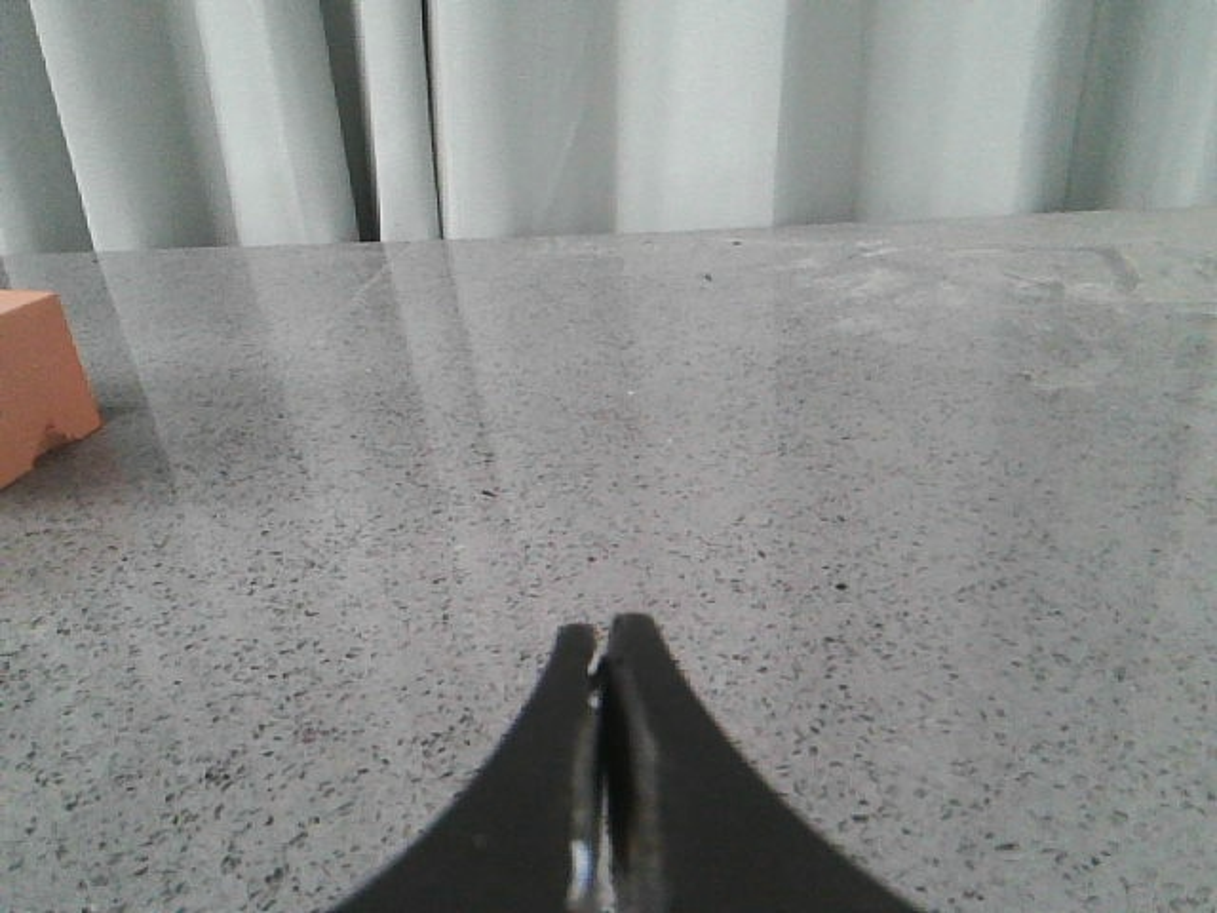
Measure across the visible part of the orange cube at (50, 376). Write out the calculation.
Physical span ≈ 6.1 cm
Edges: (50, 293), (50, 449)
Span in the image = 449 - 293 = 156 px
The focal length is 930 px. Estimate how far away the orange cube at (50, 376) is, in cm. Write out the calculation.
Depth = focal length × physical span / span in the image = 930 × 6.1 / 156 = 36.4 cm
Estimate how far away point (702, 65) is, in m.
0.600
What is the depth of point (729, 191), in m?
0.636
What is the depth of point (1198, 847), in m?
0.186
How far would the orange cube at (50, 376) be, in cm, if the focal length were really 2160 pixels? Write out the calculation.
Depth = focal length × physical span / span in the image = 2160 × 6.1 / 156 = 84.5 cm
